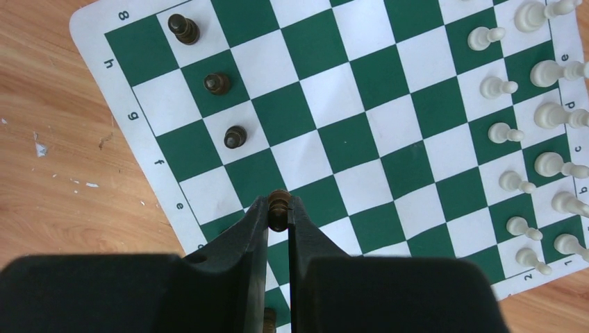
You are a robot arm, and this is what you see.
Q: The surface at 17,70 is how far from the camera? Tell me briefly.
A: Looks like 201 mm.
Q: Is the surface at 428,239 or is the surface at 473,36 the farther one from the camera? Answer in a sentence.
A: The surface at 428,239 is more distant.
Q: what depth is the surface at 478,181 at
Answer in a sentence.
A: I'd estimate 240 mm.
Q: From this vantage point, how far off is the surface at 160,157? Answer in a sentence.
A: Its depth is about 220 mm.
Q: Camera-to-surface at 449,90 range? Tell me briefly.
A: Close to 222 mm.
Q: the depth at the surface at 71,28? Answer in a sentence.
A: Its depth is about 197 mm.
